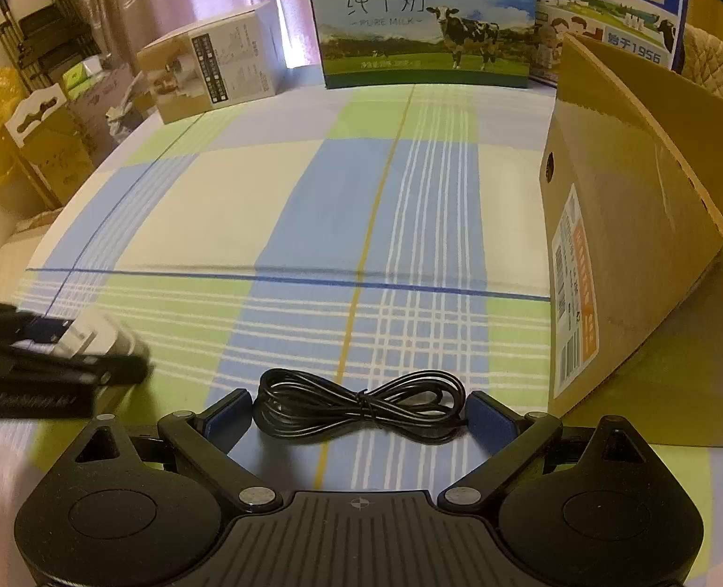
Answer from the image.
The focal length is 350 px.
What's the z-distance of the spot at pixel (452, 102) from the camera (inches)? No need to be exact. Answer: 14 in
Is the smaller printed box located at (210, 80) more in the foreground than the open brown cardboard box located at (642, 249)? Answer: nope
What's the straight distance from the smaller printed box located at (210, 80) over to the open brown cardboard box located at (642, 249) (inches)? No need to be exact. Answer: 20 in
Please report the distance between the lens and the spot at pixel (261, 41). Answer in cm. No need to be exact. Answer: 35 cm
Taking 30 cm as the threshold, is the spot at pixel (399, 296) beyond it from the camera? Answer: nope
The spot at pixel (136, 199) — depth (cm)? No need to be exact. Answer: 31 cm
